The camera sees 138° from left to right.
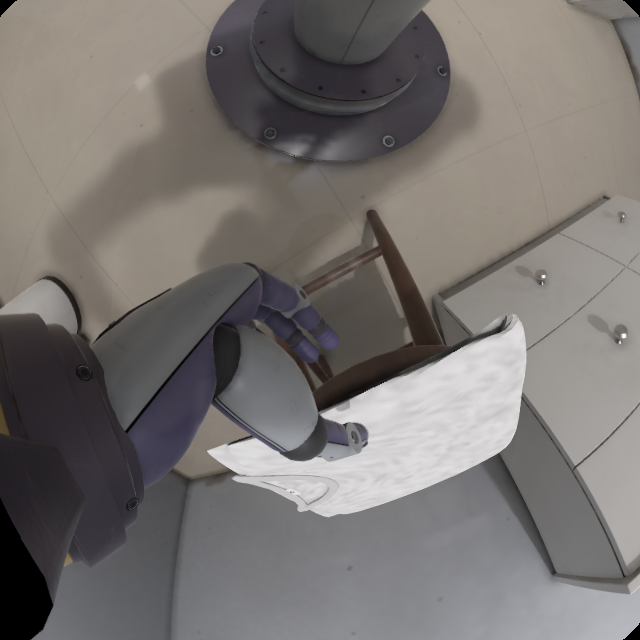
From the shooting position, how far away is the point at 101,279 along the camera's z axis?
58.3 centimetres

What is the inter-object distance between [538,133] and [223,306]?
0.96 meters

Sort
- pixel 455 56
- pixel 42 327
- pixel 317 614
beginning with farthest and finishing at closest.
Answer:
pixel 317 614
pixel 455 56
pixel 42 327

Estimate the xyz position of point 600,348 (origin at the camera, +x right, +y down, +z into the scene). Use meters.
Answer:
(0.524, 0.053, 0.295)

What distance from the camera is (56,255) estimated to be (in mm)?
514

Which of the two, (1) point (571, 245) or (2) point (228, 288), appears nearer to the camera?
(2) point (228, 288)

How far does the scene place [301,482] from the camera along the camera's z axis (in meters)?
0.28

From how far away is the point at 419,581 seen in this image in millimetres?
442

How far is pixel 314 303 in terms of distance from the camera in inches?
27.42

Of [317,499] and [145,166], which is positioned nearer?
[317,499]

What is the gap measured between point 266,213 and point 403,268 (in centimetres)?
34.6

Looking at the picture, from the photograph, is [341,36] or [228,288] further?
[341,36]

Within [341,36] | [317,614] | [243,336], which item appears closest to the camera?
[243,336]

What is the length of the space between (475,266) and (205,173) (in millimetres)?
759

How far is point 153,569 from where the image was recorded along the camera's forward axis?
0.63 m

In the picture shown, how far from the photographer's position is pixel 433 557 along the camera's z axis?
48.5cm

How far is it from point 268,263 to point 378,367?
1.526 feet

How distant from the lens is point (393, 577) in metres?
0.48

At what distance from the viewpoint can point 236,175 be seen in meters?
0.51

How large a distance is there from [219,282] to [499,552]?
87.2 centimetres

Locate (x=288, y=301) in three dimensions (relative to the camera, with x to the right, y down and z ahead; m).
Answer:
(-0.019, -0.011, 0.163)

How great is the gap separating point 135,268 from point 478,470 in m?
1.15

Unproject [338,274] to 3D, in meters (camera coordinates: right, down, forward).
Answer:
(0.034, -0.084, 0.485)
